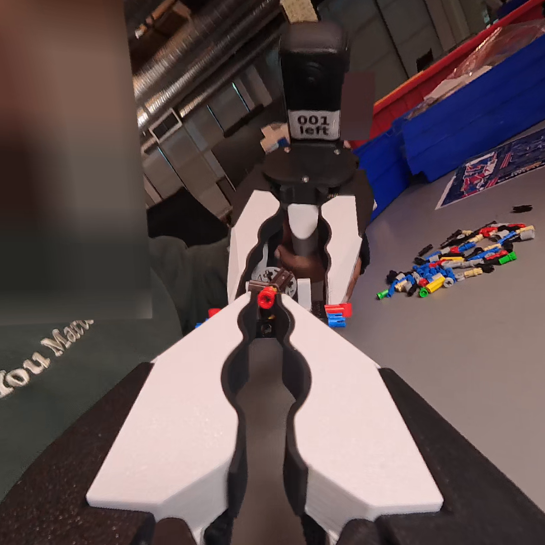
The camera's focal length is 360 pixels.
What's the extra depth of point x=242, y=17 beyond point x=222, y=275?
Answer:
4886 mm
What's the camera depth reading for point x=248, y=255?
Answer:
246 mm
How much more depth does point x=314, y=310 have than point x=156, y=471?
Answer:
162 mm
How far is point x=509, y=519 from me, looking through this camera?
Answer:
55 mm
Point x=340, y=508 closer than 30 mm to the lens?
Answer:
No
